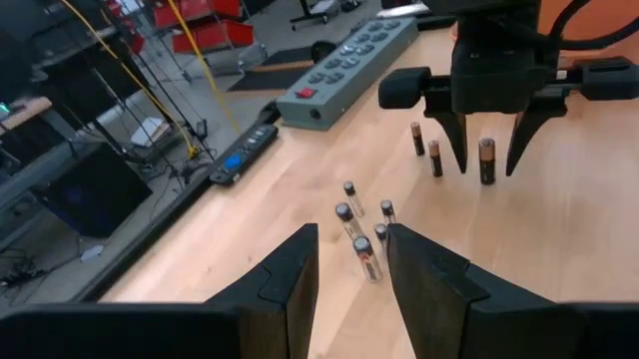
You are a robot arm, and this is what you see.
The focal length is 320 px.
Q: how far do the fingers have to go forward to get to the copper-topped battery near column 417, row 141
Answer in a sentence.
A: Looking down the gripper's axis, the fingertips are behind the copper-topped battery near column 417, row 141 by 28.4 cm.
Q: Does the copper-topped battery near column 417, row 141 appear on the right-hand side relative to the gripper?
A: Yes
Q: please estimate depth for the copper-and-black battery near column 486, row 143
Answer in a sentence.
A: From where the picture was taken, the copper-and-black battery near column 486, row 143 is about 30.2 cm away.
Q: The copper-and-black battery near column 486, row 143, relative to the gripper: left side or right side? Answer in a sentence.
A: Relative to the end effector, the copper-and-black battery near column 486, row 143 falls on the right.
